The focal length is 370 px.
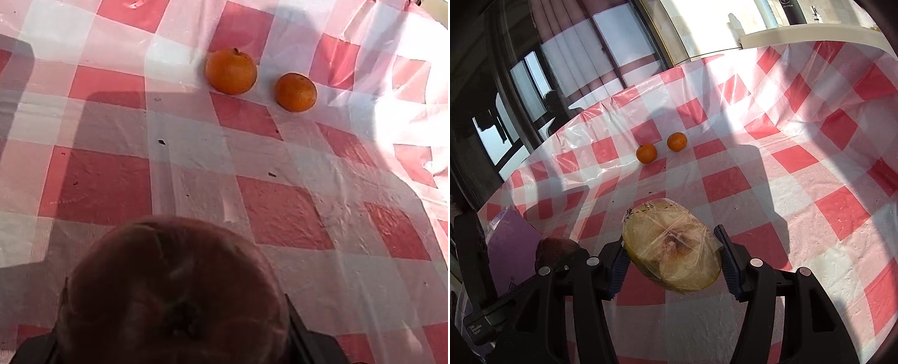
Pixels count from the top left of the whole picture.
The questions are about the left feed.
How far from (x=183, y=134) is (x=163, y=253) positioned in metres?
0.18

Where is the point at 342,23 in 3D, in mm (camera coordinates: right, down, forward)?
(129, -170, 352)

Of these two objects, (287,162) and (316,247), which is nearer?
(316,247)

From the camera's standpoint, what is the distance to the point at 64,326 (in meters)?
0.07

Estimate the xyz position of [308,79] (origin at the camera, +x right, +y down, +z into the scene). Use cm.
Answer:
(8.3, -10.1, 34.5)

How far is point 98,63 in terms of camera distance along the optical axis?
0.933 feet

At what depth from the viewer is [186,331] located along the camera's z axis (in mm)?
72

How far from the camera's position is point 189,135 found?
25.0 cm

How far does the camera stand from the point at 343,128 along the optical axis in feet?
1.24

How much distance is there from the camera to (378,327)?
18.4 centimetres

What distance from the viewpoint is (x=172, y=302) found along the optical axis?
0.244ft

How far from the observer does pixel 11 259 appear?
0.432ft

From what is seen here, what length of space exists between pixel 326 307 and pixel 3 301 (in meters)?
0.15

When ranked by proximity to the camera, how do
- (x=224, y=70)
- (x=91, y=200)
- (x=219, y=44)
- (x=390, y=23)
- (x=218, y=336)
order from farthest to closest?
1. (x=390, y=23)
2. (x=219, y=44)
3. (x=224, y=70)
4. (x=91, y=200)
5. (x=218, y=336)

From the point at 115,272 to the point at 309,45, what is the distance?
1.136 feet

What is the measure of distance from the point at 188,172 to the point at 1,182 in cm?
10.8

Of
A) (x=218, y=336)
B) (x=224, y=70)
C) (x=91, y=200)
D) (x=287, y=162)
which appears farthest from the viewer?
(x=224, y=70)

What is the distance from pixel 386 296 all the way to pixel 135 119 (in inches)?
7.89

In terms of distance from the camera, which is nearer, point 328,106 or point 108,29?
point 108,29

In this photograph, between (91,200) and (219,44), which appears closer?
(91,200)

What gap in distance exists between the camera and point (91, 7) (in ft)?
0.89

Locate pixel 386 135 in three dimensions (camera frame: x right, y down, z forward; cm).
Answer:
(19.1, -5.6, 39.9)

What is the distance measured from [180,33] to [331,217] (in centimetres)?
20.6
